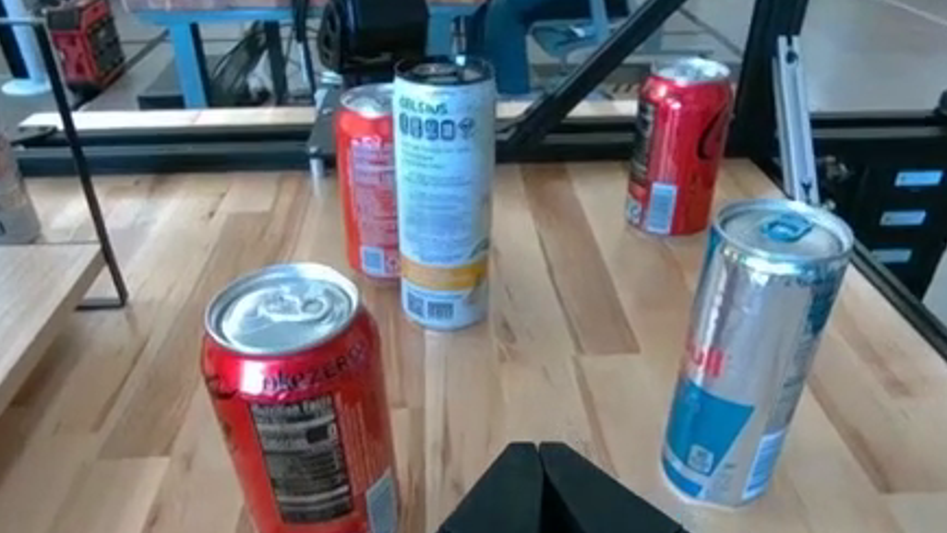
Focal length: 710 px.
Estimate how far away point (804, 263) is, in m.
0.263
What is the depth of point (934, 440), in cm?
37.4
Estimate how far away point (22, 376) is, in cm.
36.3
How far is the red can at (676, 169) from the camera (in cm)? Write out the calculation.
Physical size ~ 12.7 cm
Edges: (668, 235), (690, 57)
Size in pixels = sqrt((690 - 668)**2 + (235 - 57)**2) = 179 px
Depth = focal length * physical size / size in pixels = 710 * 12.7 / 179 = 50.4 cm
